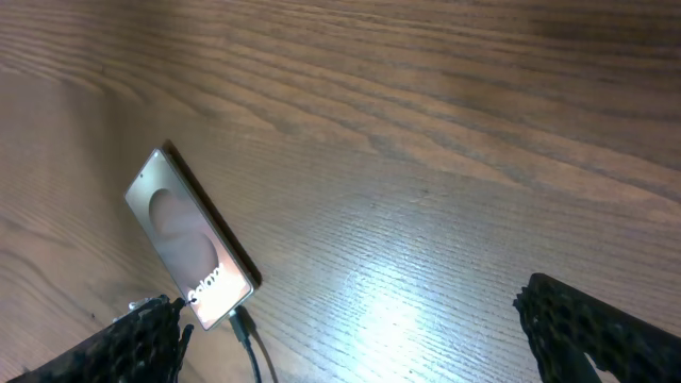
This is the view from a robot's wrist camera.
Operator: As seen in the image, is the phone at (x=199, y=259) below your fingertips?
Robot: No
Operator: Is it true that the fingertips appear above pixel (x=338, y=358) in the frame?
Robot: Yes
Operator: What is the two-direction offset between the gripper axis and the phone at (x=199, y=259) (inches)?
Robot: Left by 4.9 inches; down by 4.5 inches
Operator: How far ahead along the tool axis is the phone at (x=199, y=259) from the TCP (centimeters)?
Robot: Approximately 18.2 centimeters
